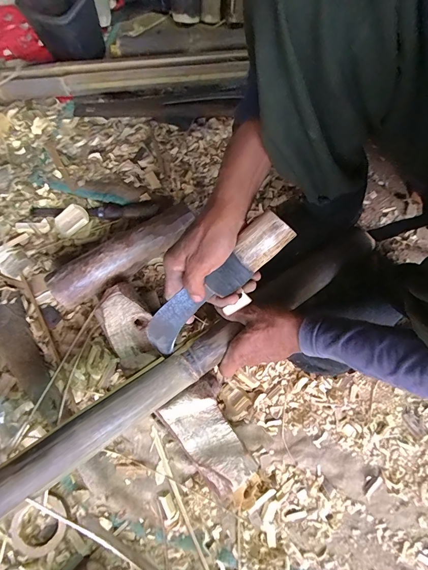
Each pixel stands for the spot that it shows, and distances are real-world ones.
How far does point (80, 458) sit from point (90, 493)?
104 millimetres

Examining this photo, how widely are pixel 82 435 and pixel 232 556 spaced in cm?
26.4

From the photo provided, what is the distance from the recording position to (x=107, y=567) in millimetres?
441

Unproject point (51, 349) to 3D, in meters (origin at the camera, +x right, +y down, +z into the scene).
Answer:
(-0.258, 0.102, 0.518)

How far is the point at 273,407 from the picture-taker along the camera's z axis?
49.8 centimetres

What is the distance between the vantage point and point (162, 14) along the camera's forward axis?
0.729 metres

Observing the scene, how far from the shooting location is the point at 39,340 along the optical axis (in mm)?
523

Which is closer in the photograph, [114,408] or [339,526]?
[114,408]

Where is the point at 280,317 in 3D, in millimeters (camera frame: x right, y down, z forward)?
(81, 39, 399)

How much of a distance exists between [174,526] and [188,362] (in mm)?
235

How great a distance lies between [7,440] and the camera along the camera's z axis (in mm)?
482

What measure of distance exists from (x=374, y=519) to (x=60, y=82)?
899mm

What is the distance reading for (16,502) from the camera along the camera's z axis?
0.370 m

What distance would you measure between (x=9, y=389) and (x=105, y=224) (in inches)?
12.01

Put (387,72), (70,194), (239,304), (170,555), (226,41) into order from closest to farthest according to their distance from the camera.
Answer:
(387,72) < (239,304) < (170,555) < (70,194) < (226,41)

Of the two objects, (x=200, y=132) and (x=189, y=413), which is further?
(x=200, y=132)

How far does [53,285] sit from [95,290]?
0.197 ft

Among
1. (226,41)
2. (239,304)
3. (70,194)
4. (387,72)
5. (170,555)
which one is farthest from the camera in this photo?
(226,41)

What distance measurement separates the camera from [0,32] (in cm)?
69.8

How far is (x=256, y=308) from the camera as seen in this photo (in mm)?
420

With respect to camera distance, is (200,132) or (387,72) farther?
(200,132)

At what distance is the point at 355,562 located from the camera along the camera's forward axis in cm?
44.0

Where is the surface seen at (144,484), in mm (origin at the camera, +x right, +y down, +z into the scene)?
(-100, 286, 468)
